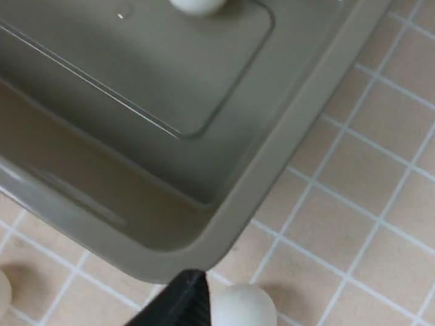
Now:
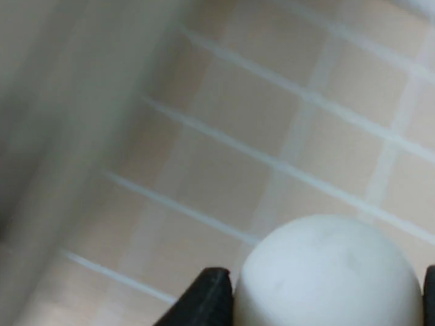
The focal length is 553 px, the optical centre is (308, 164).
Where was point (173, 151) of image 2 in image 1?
[331, 150]
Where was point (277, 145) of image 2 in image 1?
[412, 151]
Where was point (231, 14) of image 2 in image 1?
[385, 44]
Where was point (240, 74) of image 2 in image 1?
[388, 92]
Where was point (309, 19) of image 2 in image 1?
out of view
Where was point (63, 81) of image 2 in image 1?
[258, 93]
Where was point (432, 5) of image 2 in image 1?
out of view
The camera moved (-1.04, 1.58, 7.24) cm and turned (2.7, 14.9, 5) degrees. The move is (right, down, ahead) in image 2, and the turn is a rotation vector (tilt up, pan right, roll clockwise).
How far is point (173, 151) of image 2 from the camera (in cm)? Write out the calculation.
Same point in image 1: (331, 150)
Lens distortion: small
With the camera's turn undone = (331, 150) rotated by (-2.7, -14.9, -5) degrees = (185, 181)
Disparity in y = 181 - 151 = 30 px
Pixels from centre = 181 - 164 = 17 px
Depth = (focal length * move down - pixels from centre * move ahead) / disparity = (553 * 1.58 - 17 * 7.24) / 30 = (873.74 - 123.08) / 30 = 750.66 / 30 = 25.0 cm
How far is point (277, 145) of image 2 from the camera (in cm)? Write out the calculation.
Same point in image 1: (412, 151)
Lens distortion: small
With the camera's turn undone = (412, 151) rotated by (-2.7, -14.9, -5) degrees = (267, 175)
Disparity in y = 175 - 145 = 30 px
Pixels from centre = 175 - 164 = 11 px
Depth = (focal length * move down - pixels from centre * move ahead) / disparity = (553 * 1.58 - 11 * 7.24) / 30 = (873.74 - 79.64) / 30 = 794.1 / 30 = 26.5 cm
